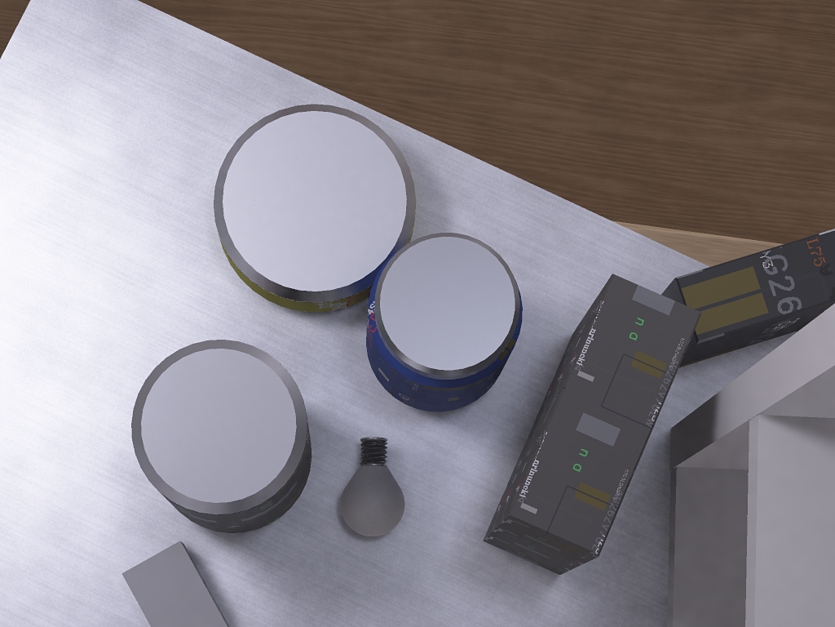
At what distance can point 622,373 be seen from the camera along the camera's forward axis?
33.15 inches

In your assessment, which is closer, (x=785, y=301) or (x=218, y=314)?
(x=785, y=301)

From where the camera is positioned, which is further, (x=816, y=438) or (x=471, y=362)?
(x=471, y=362)

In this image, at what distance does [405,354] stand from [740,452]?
0.453 ft

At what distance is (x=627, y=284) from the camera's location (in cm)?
84.7

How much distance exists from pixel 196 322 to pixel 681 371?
21.0cm

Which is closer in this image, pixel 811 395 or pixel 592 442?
pixel 811 395

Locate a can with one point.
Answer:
[313,206]

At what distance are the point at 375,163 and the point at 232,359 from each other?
0.459 ft

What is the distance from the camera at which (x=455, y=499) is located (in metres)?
0.987

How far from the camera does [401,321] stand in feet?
2.916

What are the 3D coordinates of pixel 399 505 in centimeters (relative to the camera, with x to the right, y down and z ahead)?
(-0.7, 8.0, 96.5)

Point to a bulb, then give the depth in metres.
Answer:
[373,493], 0.960 metres

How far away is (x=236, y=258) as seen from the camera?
967mm

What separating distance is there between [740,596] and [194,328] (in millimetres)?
257

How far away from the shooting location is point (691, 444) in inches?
36.68

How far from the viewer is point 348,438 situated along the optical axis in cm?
99.0

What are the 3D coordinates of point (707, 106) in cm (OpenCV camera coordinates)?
(22.2, -15.8, 177.1)

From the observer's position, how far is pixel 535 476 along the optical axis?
83.5 cm
